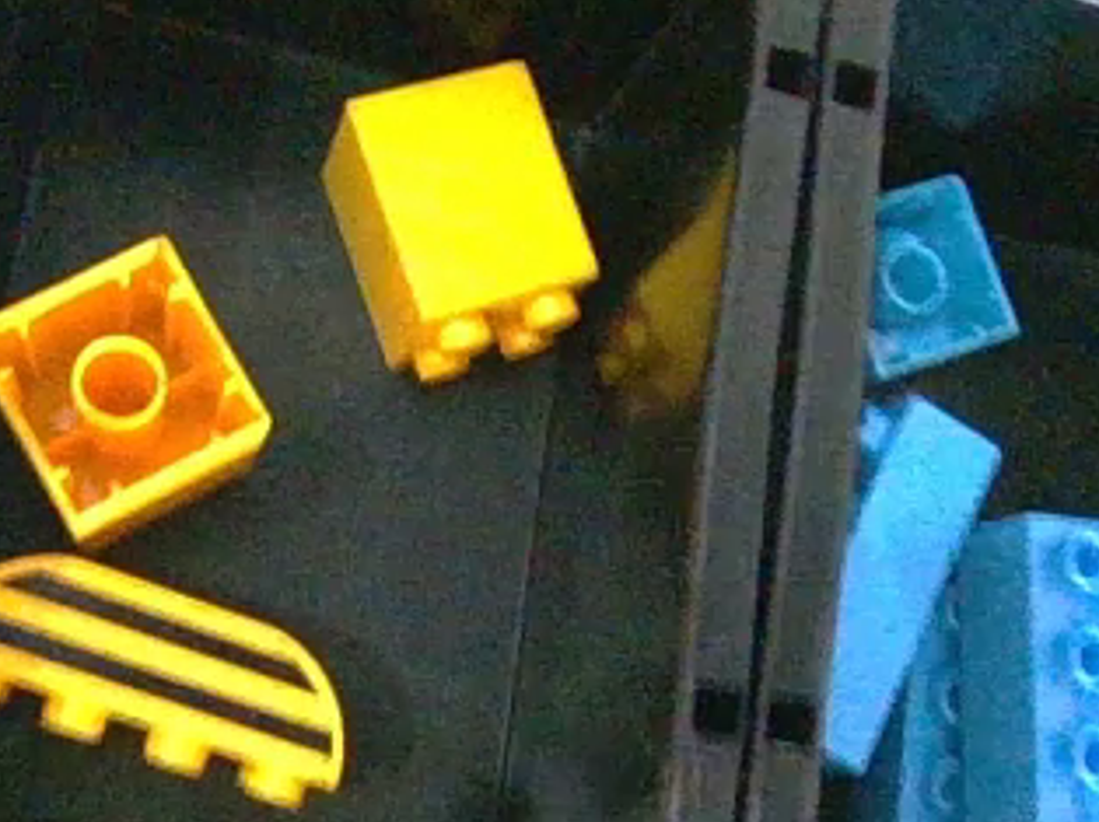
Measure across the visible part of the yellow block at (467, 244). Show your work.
True size ≈ 4.9 cm
Edge pixels: (414, 86), (504, 354)
Size in the image = √((504 − 414)² + (354 − 86)²) = 283 px
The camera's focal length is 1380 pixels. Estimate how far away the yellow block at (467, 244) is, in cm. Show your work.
Depth = focal length × true size ÷ size in the image = 1380 × 4.9 ÷ 283 = 23.9 cm
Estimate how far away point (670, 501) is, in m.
0.188
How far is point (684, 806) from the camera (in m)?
0.172
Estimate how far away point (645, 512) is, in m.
0.196
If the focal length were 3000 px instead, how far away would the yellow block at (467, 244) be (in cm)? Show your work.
Depth = focal length × true size ÷ size in the image = 3000 × 4.9 ÷ 283 = 51.9 cm
